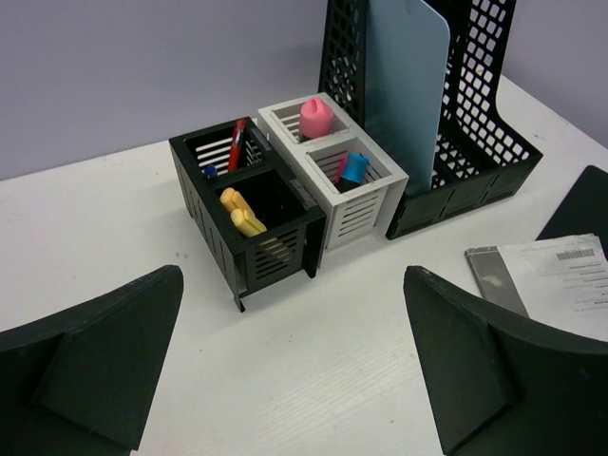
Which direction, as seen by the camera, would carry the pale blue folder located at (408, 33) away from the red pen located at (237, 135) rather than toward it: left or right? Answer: right
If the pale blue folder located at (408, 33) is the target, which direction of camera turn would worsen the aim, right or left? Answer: left
